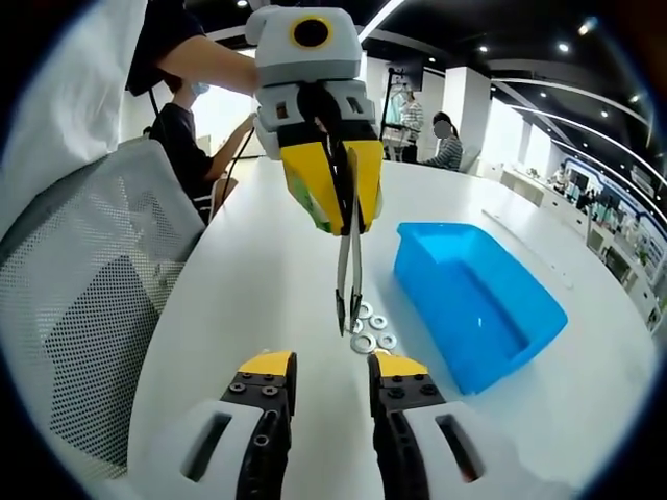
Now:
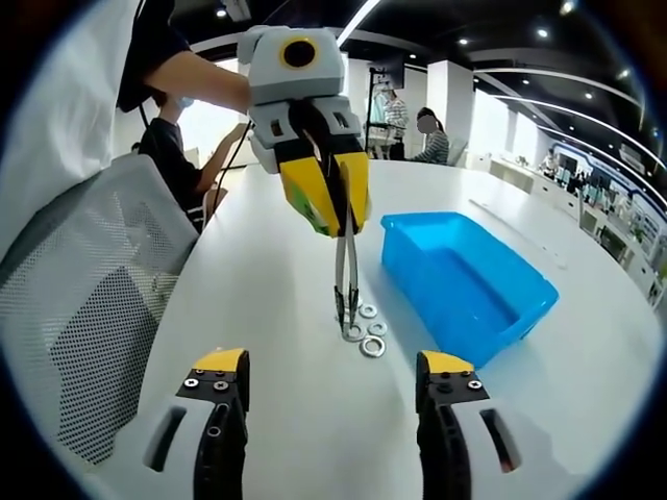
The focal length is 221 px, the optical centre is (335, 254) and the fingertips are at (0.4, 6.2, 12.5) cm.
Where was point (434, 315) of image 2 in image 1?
[444, 332]
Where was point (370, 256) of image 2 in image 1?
[382, 264]
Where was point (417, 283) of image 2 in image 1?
[429, 297]
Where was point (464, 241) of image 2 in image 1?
[477, 254]
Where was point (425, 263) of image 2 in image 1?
[438, 275]
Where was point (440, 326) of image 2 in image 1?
[450, 344]
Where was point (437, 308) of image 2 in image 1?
[448, 325]
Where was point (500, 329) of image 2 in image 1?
[510, 352]
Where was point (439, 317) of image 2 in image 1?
[450, 334]
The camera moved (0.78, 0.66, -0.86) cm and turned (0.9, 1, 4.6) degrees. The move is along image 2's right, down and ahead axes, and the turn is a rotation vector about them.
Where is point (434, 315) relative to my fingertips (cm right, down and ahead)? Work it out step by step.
Match in image 1: (444, 332)
Lens distortion: too large to triangulate
Depth by eye ≈ 15.3 cm
Right of the camera ≈ 7.6 cm
Down from the camera ≈ 4.7 cm
From the fingertips = (right, down, depth) − fingertips = (7.6, 4.7, 15.3) − (0.4, 6.2, 12.5) = (7.2, -1.5, 2.8) cm
Between the fingers? no
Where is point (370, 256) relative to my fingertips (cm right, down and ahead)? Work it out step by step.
Match in image 1: (382, 264)
Lens distortion: small
Corrected for the turn = (382, 264) rotated by (-0.9, -1, -4.6) degrees = (379, 264)
Parallax in x = 379 − 370 = 9 px, too small to triangulate
Depth by eye ≈ 25.0 cm
Right of the camera = (x − centre x) × depth ÷ focal length = (370 − 335) × 25.0 ÷ 221 = 4.0 cm
Down from the camera = (y − centre y) × depth ÷ focal length = (256 − 254) × 25.0 ÷ 221 = 0.2 cm
From the fingertips = (right, down, depth) − fingertips = (4.0, 0.2, 25.0) − (0.4, 6.2, 12.5) = (3.6, -6.0, 12.5) cm
Between the fingers? no
